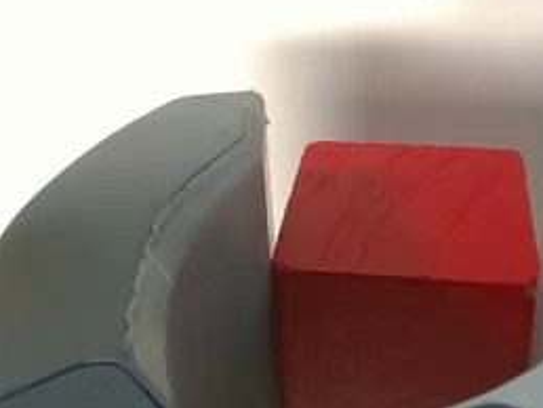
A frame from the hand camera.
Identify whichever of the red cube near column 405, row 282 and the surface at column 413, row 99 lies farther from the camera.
surface at column 413, row 99
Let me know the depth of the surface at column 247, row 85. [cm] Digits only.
20.0
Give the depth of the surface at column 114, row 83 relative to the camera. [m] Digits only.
0.207
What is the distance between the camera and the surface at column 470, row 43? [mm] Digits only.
183
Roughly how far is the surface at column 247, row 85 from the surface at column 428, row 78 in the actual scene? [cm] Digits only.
4.3
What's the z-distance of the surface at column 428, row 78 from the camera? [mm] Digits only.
190
